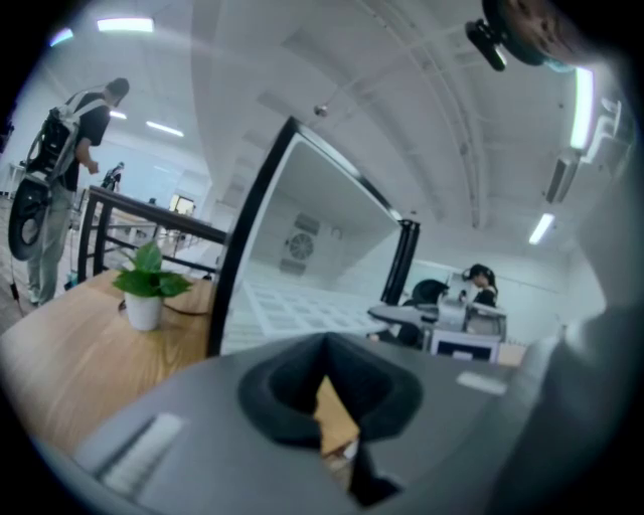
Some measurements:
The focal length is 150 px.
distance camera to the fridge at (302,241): 0.46m.
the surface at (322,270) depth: 0.52m.
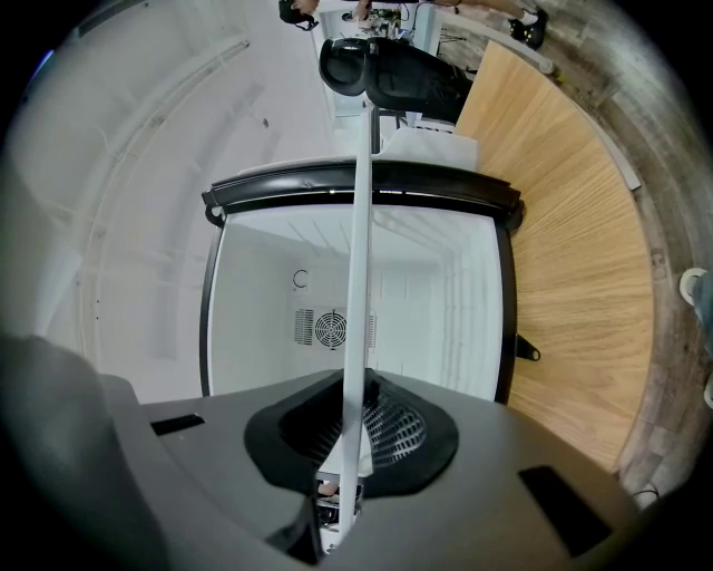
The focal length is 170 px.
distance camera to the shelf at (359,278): 0.10m.
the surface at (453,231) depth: 0.23m.
